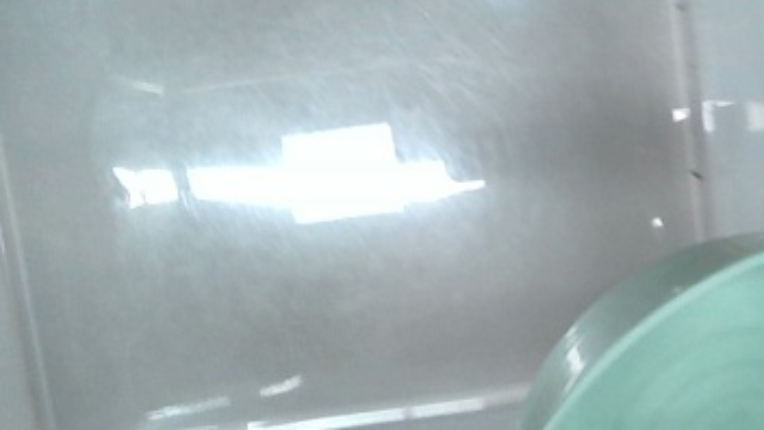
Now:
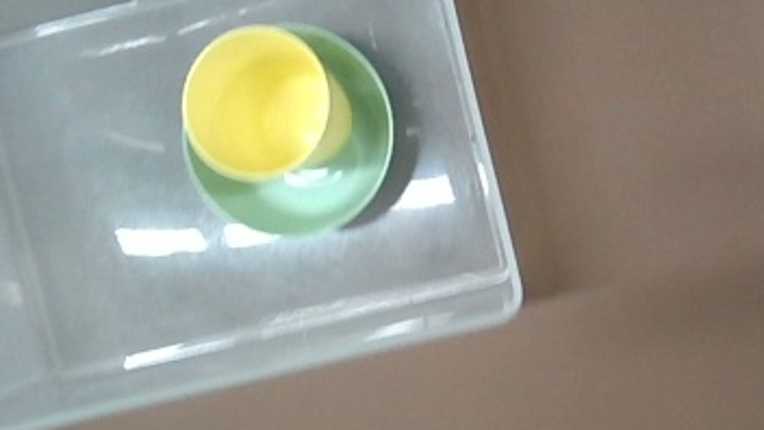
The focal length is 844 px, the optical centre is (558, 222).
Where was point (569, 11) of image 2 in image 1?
out of view
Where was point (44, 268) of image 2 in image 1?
[42, 292]
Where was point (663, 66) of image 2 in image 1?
out of view
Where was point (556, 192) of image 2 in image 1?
out of view
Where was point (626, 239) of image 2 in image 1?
out of view
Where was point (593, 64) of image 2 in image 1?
out of view
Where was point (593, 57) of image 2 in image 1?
out of view
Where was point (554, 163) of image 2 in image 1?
out of view
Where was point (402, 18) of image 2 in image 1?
out of view
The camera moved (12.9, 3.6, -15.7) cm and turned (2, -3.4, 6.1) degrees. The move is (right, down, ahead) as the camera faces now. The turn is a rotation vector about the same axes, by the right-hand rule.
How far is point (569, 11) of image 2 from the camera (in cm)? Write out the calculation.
Same point in image 1: out of view, so can't triangulate
Depth by eye ≈ 51.0 cm
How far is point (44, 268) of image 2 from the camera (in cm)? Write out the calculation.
Same point in image 1: (42, 292)
Lens distortion: small
Without the rotation = (42, 292) rotated by (-2, 3.4, -6.1) degrees = (118, 369)
Disparity in y = 369 - 268 = 101 px
Pixels from centre = 369 - 222 = 147 px
Depth = (focal length * move down - pixels from centre * move ahead) / disparity = (844 * 3.6 - 147 * (-15.7)) / 101 = (3038.4 - (-2307.9)) / 101 = 5346.3 / 101 = 52.9 cm
